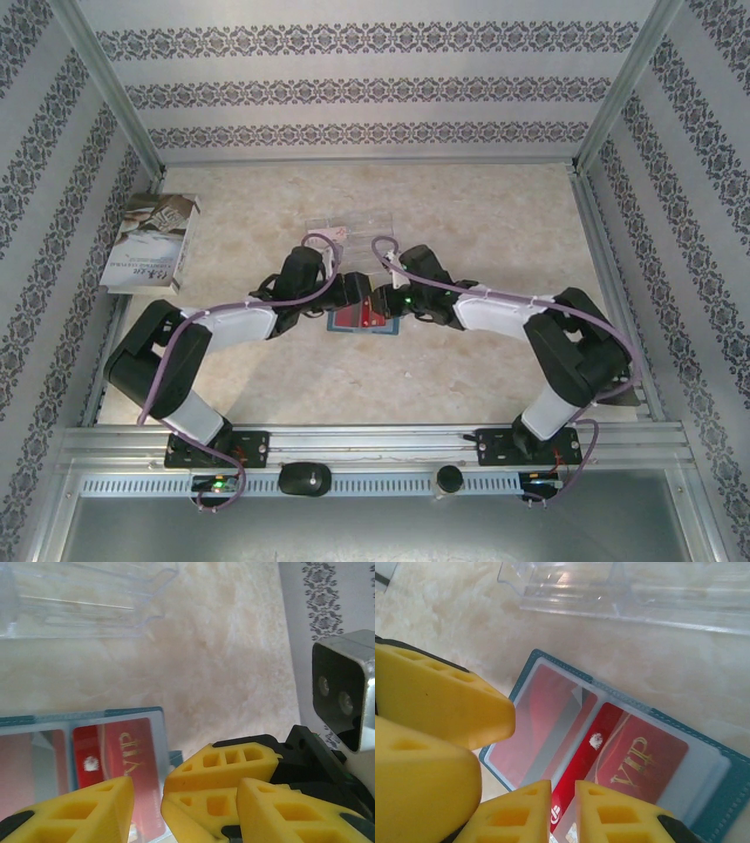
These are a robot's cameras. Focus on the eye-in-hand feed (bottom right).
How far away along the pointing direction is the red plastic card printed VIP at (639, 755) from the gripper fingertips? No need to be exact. 3 centimeters.
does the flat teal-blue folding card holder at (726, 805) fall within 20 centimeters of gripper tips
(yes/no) Yes.
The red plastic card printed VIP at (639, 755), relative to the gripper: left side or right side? Right.
